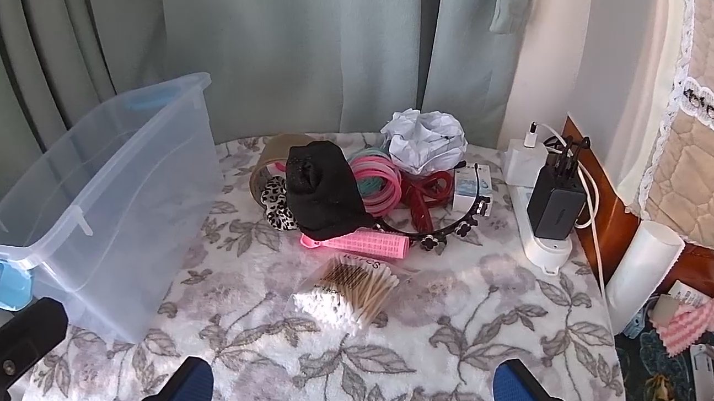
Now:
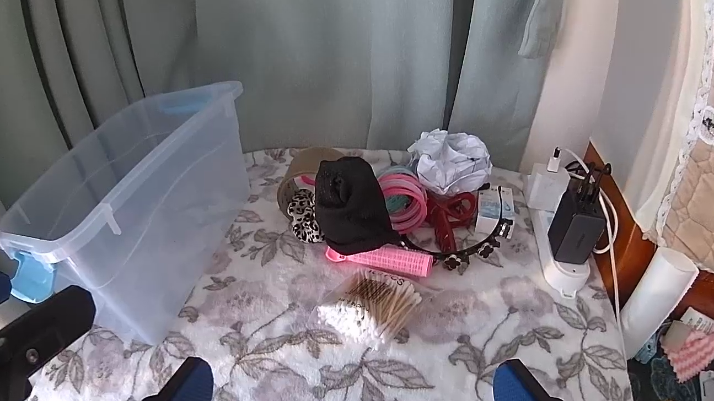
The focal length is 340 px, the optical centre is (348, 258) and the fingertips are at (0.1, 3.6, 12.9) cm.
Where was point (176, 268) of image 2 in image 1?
[150, 265]
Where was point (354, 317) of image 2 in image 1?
[331, 304]
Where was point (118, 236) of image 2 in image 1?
[91, 237]
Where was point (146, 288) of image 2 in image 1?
[123, 288]
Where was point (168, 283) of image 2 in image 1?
[144, 281]
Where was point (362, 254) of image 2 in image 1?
[336, 239]
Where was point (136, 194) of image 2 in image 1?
[106, 194]
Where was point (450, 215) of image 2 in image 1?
[425, 195]
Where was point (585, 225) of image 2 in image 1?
[564, 199]
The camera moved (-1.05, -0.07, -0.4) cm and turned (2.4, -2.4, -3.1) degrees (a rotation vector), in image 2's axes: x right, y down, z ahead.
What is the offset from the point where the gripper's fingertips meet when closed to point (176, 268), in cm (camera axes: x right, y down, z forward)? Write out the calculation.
Match in image 1: (150, 265)
Lens distortion: too large to triangulate
Estimated depth ~ 30.5 cm
Right of the camera ~ -17.0 cm
Down from the camera ~ 1.0 cm
Offset = (right, down, depth) - fingertips = (-17.0, 1.0, 30.5) - (0.1, 3.6, 12.9) = (-17.1, -2.6, 17.6) cm
Between the fingers? no
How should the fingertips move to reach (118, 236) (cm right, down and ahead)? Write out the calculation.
Match in image 1: (91, 237)
Lens distortion: too large to triangulate
Estimated depth ~ 21.9 cm
Right of the camera ~ -17.8 cm
Down from the camera ~ -1.7 cm
Offset = (right, down, depth) - fingertips = (-17.8, -1.7, 21.9) - (0.1, 3.6, 12.9) = (-17.9, -5.3, 9.0) cm
Between the fingers? no
